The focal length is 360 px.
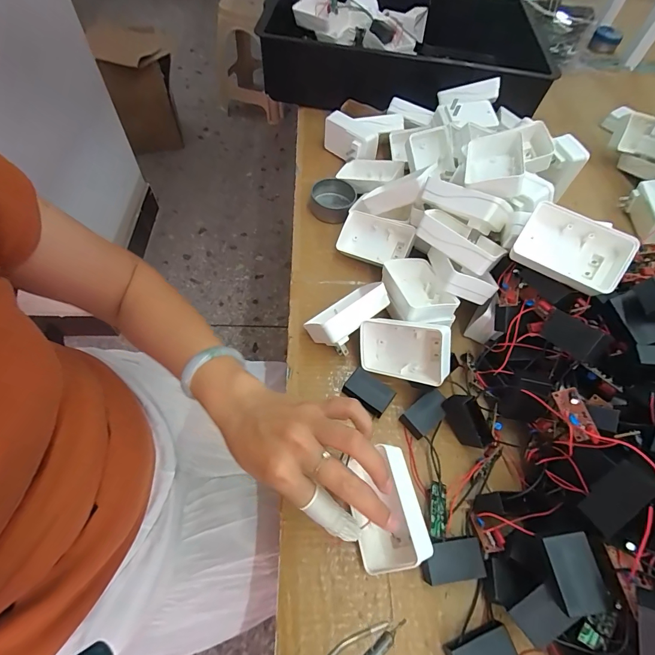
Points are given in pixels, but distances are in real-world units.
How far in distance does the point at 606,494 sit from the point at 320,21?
761 mm

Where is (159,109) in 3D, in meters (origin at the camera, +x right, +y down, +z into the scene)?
(-0.764, -0.993, 1.660)

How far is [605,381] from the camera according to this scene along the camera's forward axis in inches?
12.46

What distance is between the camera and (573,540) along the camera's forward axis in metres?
0.254

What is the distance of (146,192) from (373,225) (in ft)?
4.437

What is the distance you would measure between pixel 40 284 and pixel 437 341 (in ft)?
1.203

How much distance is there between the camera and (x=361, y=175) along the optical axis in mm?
539

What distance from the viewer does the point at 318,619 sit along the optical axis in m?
0.284

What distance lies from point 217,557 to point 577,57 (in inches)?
51.01

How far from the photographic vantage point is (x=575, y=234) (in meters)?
0.347

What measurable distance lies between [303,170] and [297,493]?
0.495 meters

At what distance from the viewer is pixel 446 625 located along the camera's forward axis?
0.949 ft

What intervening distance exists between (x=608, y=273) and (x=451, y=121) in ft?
1.094

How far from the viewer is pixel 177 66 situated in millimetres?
2218

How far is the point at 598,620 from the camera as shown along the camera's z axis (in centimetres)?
25.5

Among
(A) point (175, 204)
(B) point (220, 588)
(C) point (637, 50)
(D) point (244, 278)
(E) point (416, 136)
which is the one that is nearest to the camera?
(B) point (220, 588)

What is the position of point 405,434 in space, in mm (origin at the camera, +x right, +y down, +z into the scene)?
(79, 108, 367)

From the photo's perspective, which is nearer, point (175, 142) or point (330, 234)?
point (330, 234)

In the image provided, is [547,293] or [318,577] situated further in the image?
[547,293]

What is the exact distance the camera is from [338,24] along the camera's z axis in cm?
60.9

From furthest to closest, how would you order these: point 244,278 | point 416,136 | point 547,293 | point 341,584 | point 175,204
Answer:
1. point 175,204
2. point 244,278
3. point 416,136
4. point 547,293
5. point 341,584

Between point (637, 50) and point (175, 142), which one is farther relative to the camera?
point (175, 142)

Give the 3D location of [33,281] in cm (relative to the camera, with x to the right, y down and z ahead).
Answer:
(-25.2, -4.0, 31.3)
